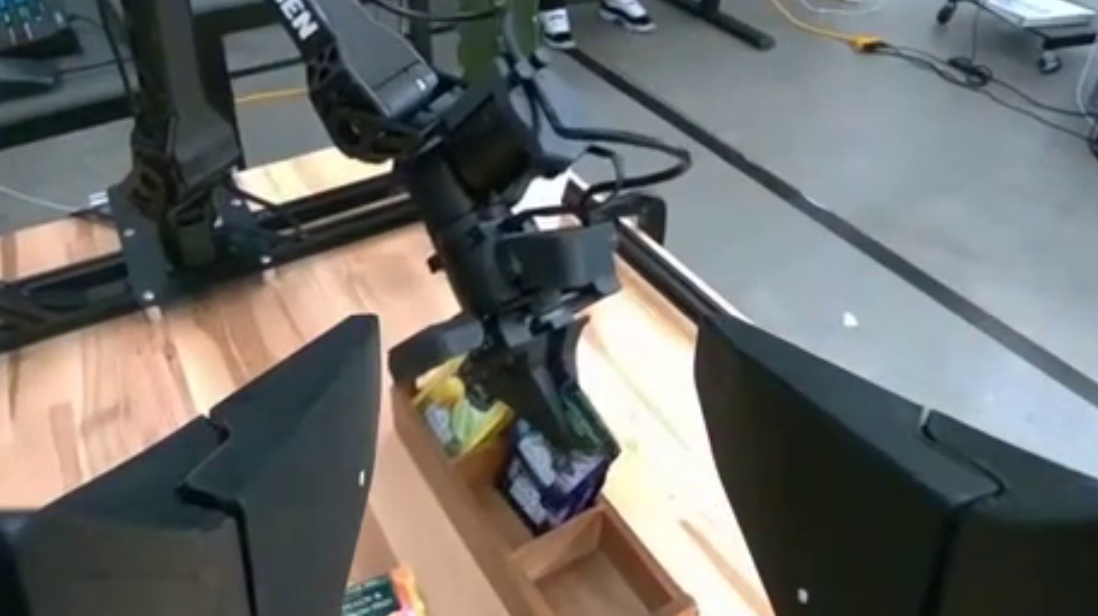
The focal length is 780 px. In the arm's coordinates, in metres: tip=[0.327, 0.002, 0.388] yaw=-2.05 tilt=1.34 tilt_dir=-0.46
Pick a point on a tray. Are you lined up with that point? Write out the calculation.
Tray: pixel (574, 545)
Where the gripper would land if lowered vertically: below the picture
Gap right in the picture ≈ 0.024 m
Gap up in the picture ≈ 0.206 m
Picture right, in the arm's axes = (cos(yaw), sin(yaw)) = (cos(-2.05), sin(-2.05)) = (-0.461, -0.887)
Picture up, in the arm's axes = (-sin(yaw), cos(yaw)) = (0.887, -0.461)
Move = gap right × picture right + gap up × picture up = 0.024 × (-0.461, -0.887) + 0.206 × (0.887, -0.461) = (0.172, -0.116) m
New position = tip + move = (0.327, 0.002) + (0.172, -0.116) = (0.499, -0.114) m
Distance to move = √(0.172² + (-0.116)²) = 0.207 m
Lined up (within 0.02 m)? 0.207 ≥ 0.02, so no
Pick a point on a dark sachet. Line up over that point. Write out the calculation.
Dark sachet: pixel (550, 482)
Where the gripper would land if lowered vertically: below the picture
Gap right in the picture ≈ 0.011 m
Gap up in the picture ≈ 0.237 m
Picture right, in the arm's axes = (cos(yaw), sin(yaw)) = (cos(-2.05), sin(-2.05)) = (-0.461, -0.887)
Picture up, in the arm's axes = (-sin(yaw), cos(yaw)) = (0.887, -0.461)
Move = gap right × picture right + gap up × picture up = 0.011 × (-0.461, -0.887) + 0.237 × (0.887, -0.461) = (0.205, -0.119) m
New position = tip + move = (0.327, 0.002) + (0.205, -0.119) = (0.532, -0.117) m
Distance to move = √(0.205² + (-0.119)²) = 0.237 m
Lined up before moving (within 0.02 m)? 0.237 ≥ 0.02, so no
